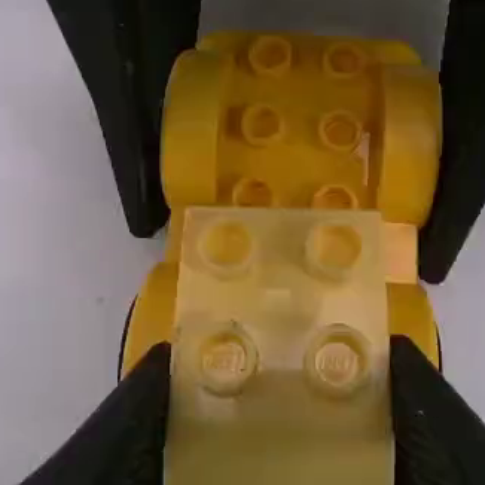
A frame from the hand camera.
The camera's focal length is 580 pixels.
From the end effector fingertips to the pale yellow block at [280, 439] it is 17 mm.
